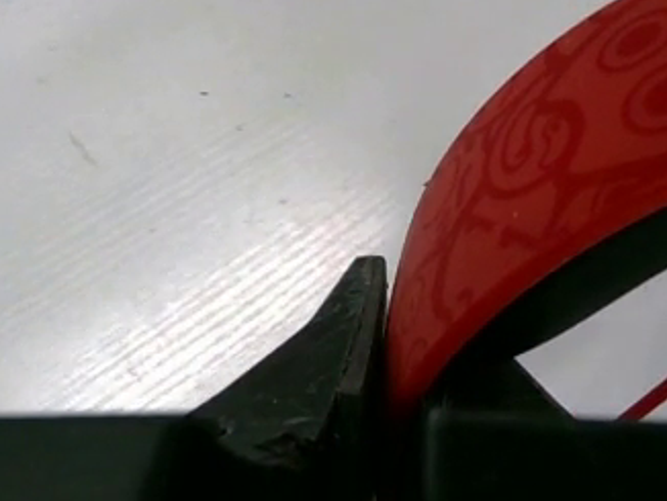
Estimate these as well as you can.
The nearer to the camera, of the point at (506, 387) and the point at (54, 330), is the point at (506, 387).
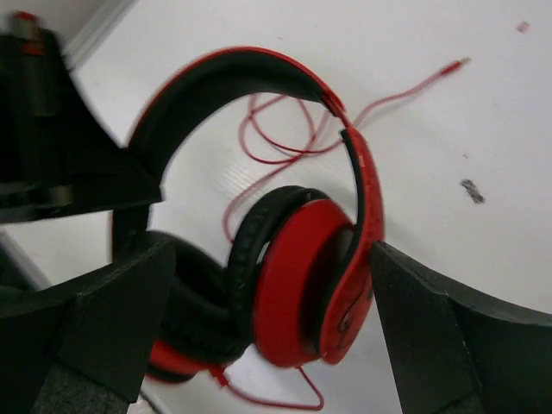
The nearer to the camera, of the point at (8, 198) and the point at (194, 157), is the point at (8, 198).
